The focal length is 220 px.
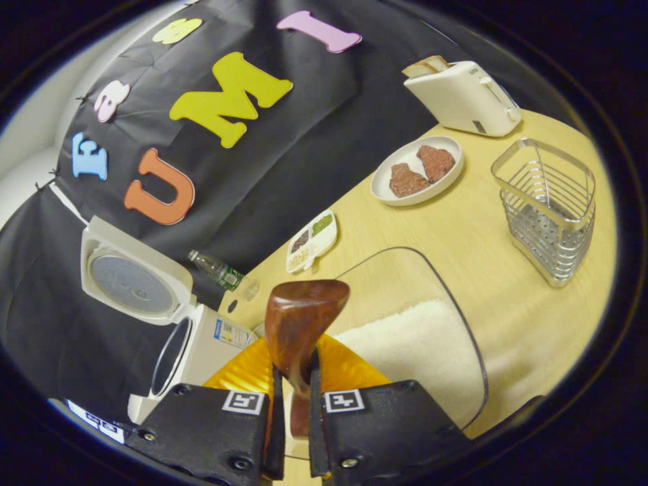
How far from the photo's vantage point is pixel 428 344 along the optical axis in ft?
0.59

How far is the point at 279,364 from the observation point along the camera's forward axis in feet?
0.29

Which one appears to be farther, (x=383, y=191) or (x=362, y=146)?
(x=362, y=146)

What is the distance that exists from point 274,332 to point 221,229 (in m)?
0.80

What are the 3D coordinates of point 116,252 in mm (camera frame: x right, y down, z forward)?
(-312, 16, 216)

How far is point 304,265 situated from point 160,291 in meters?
0.31

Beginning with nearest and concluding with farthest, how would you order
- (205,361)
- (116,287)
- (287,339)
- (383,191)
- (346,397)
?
(346,397) < (287,339) < (205,361) < (116,287) < (383,191)

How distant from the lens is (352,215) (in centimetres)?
52.1

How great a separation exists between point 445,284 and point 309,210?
62.6cm

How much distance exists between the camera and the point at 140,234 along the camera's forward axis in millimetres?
718

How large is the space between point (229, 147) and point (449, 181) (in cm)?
65.6

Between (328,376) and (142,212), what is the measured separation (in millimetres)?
982

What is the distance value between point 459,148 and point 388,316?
1.172 ft

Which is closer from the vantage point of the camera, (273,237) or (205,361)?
(205,361)

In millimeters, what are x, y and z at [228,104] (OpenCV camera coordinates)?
(-287, -523, 521)

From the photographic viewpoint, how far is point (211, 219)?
0.75 meters

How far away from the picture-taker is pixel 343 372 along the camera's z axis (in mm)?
89

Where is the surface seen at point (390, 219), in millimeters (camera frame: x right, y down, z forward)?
(126, -49, 395)

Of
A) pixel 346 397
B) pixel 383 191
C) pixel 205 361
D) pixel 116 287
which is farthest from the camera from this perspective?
pixel 383 191

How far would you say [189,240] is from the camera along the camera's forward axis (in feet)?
2.56

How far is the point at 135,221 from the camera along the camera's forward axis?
680mm

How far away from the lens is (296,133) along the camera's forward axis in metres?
0.63

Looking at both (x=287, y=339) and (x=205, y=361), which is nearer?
(x=287, y=339)
